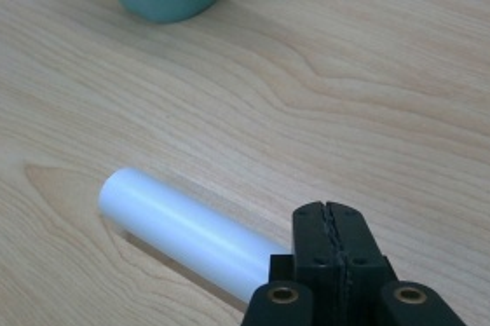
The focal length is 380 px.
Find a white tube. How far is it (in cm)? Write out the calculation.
Pixel: (180, 230)
Endpoints: (172, 259), (201, 205)
Size in the image = sqrt((201 - 172)^2 + (259 - 205)^2) = 61 px
Physical size ≈ 2.4 cm
Distance = focal length * physical size / size in the image = 380 * 2.4 / 61 = 15.0 cm
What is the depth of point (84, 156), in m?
0.193
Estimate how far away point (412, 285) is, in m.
0.074
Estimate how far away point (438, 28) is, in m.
0.204
